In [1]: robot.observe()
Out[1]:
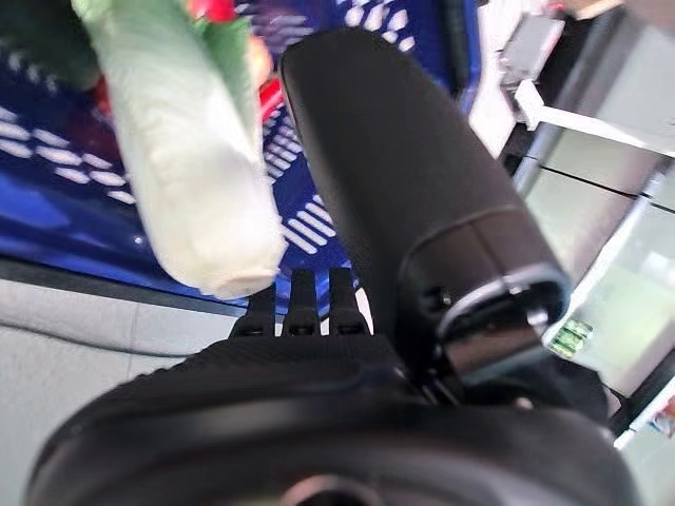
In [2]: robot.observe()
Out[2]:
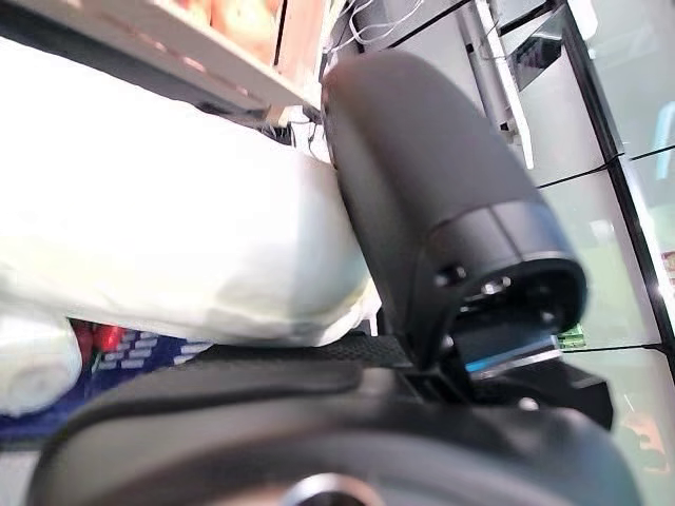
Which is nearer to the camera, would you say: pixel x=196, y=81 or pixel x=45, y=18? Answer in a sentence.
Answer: Pixel x=45, y=18 is closer.
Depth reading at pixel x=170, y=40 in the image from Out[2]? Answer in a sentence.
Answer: The depth is 28.2 cm.
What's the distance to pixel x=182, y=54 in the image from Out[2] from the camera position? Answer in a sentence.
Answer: It's about 30.3 cm away.
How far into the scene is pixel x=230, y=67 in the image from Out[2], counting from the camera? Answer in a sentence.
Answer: It's about 32.1 cm away.
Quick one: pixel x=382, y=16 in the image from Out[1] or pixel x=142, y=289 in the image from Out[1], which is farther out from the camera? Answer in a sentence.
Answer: My answer is pixel x=382, y=16 in the image from Out[1].
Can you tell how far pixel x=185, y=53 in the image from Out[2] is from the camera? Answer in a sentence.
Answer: It's roughly 30.2 cm from the lens.
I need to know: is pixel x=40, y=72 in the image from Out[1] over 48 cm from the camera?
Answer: no
